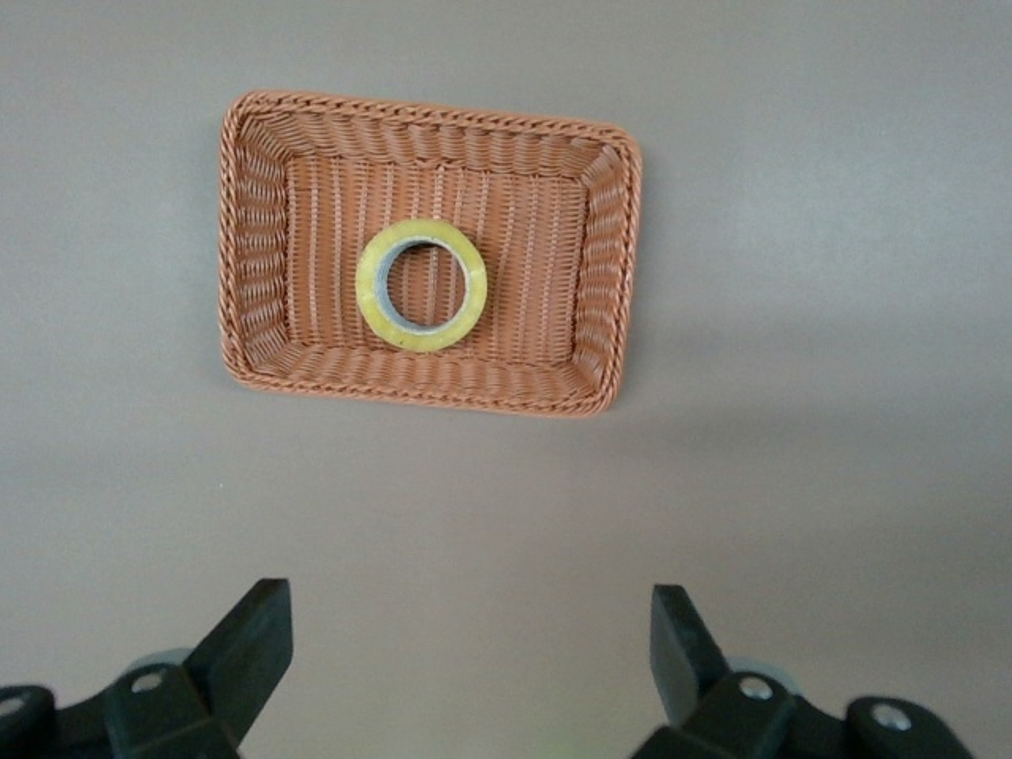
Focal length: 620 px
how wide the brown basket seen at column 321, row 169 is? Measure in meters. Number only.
0.245
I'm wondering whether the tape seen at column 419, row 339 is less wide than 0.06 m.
Nope.
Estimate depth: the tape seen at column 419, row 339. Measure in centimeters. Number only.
53.4
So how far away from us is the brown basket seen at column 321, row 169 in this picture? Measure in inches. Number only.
21.7
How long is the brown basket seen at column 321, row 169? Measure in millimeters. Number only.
344
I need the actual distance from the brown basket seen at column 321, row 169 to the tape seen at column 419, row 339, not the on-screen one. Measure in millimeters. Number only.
181
